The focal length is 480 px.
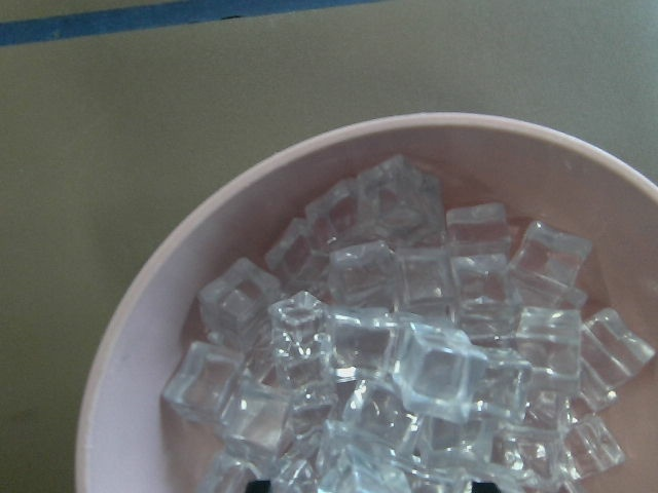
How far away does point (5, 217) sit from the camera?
216mm

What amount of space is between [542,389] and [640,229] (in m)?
0.07

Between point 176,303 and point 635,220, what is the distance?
0.482 ft

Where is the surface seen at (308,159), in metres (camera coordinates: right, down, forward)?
(-0.006, -0.023, 0.130)

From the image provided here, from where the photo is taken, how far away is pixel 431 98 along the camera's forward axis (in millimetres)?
226

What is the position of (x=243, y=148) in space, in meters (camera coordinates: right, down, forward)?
(-0.041, -0.045, 0.222)

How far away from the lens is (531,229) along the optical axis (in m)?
0.18

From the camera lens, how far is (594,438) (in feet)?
0.61

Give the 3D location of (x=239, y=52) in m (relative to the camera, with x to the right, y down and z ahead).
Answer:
(-0.042, -0.088, 0.218)

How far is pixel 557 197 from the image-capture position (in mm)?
162

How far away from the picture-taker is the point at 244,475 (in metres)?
0.18

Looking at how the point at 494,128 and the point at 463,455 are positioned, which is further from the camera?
the point at 463,455

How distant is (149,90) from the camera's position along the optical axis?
217mm

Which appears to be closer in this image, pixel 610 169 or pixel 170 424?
pixel 610 169

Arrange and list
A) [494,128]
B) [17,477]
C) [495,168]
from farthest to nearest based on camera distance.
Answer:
1. [17,477]
2. [495,168]
3. [494,128]

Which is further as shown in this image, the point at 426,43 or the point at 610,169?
the point at 426,43

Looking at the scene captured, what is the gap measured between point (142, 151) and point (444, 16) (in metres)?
0.15

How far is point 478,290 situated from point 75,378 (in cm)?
18.6

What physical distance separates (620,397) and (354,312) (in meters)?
0.11

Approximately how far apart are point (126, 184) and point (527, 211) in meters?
0.17

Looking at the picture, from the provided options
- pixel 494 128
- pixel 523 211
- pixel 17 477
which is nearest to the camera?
pixel 494 128

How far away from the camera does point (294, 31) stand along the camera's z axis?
0.22 metres

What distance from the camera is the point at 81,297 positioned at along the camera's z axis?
221 millimetres
